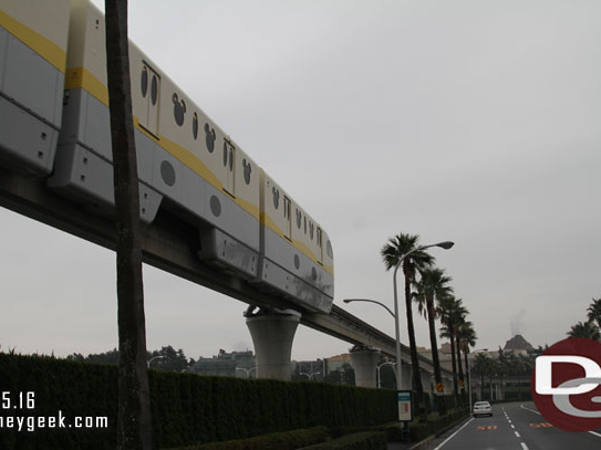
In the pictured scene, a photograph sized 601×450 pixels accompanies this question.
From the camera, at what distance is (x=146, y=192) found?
16553 mm

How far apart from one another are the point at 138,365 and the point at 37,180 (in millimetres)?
8835

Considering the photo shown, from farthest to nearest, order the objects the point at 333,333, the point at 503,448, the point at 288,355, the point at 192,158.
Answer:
1. the point at 333,333
2. the point at 288,355
3. the point at 503,448
4. the point at 192,158

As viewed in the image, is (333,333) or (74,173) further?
(333,333)

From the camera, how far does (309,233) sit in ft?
109

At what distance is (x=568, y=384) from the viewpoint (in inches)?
2340

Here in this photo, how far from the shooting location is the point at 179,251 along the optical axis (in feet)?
74.7

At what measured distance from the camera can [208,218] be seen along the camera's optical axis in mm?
20732

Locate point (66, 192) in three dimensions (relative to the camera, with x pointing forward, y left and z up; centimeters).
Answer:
(1499, 558, 77)

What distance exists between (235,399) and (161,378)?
4877 mm

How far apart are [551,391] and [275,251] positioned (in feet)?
156

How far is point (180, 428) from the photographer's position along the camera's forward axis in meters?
17.2

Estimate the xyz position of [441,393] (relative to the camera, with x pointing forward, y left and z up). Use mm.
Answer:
(48537, -10832, -12969)

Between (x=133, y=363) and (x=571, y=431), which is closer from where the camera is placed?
(x=133, y=363)

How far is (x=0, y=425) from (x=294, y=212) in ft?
70.9

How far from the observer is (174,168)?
17978mm

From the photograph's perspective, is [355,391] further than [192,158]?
Yes

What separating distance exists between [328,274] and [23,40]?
26.9 metres

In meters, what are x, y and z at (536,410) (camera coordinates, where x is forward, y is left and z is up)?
(72.42, -27.08, -21.37)

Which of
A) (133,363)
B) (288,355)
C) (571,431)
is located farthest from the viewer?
(288,355)

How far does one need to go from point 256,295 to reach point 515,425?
20742 mm

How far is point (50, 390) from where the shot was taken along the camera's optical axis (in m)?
12.0

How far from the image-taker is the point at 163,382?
16.7 metres
